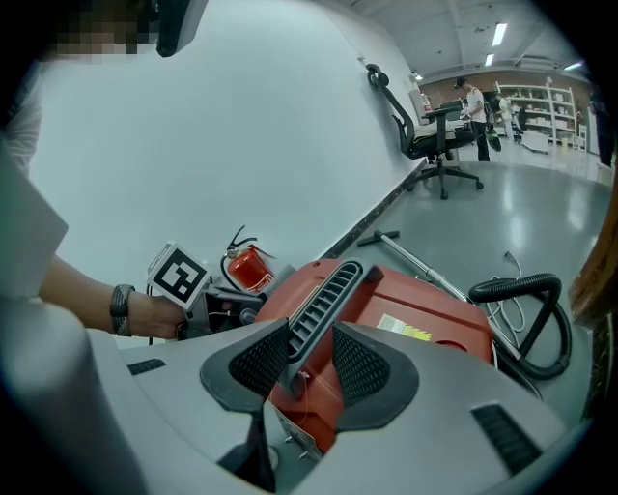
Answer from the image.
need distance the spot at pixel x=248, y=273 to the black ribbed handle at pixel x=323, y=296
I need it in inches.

17.6 inches

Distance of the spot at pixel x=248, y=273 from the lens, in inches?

19.6 inches

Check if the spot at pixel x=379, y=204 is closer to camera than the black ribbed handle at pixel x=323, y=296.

nope

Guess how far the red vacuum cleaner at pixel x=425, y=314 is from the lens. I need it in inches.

4.2 inches

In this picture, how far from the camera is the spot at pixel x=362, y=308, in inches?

5.5 inches

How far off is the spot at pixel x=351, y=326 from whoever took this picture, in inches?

3.8 inches

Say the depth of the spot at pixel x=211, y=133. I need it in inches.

16.4 inches

